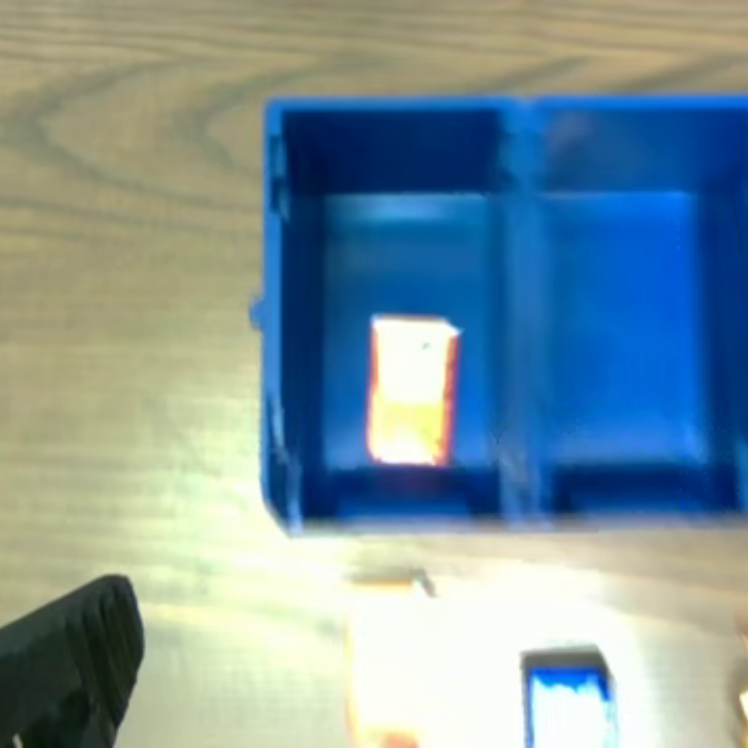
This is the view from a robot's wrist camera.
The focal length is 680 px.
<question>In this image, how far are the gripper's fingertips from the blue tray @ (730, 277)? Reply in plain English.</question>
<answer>From the end effector fingertips to the blue tray @ (730, 277) it is 24.7 cm.</answer>
